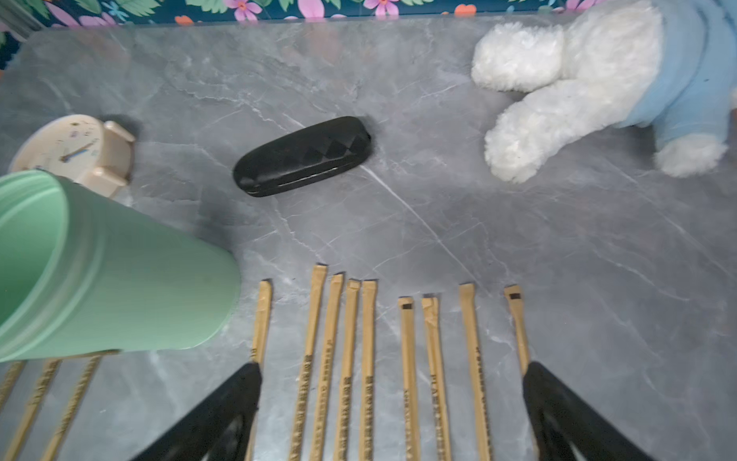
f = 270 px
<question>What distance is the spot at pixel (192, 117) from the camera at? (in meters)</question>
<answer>Somewhere near 0.411 meters.</answer>
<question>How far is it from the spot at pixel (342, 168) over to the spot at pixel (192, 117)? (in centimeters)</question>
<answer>Approximately 26.6 centimeters.</answer>
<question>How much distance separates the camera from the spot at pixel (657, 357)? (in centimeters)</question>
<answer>About 21.7 centimeters from the camera.</answer>
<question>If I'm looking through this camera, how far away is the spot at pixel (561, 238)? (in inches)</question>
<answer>Approximately 10.3 inches.</answer>
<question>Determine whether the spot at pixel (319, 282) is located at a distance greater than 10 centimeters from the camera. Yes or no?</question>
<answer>yes</answer>
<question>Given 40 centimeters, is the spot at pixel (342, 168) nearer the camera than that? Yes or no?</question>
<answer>yes</answer>
